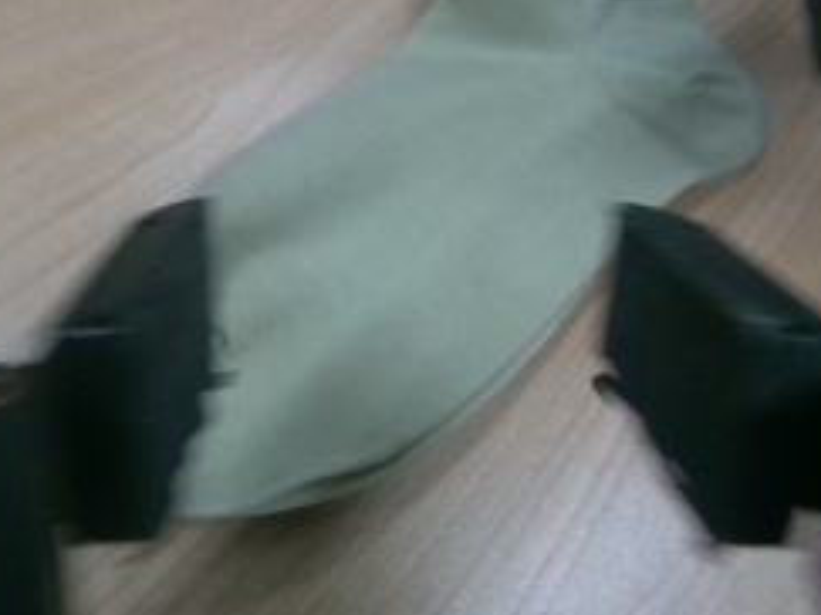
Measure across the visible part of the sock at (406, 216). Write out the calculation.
Real size ≈ 7.7 cm
Opposite edges: (307, 106), (528, 352)
Size in pixels = √((528 - 307)² + (352 - 106)²) = 331 px
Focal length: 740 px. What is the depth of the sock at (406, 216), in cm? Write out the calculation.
Distance = focal length · real size / size in pixels = 740 · 7.7 / 331 = 17.2 cm
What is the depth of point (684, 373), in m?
0.08
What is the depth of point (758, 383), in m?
0.07
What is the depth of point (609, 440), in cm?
15.2
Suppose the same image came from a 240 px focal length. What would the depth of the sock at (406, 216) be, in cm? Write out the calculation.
Distance = focal length · real size / size in pixels = 240 · 7.7 / 331 = 5.6 cm
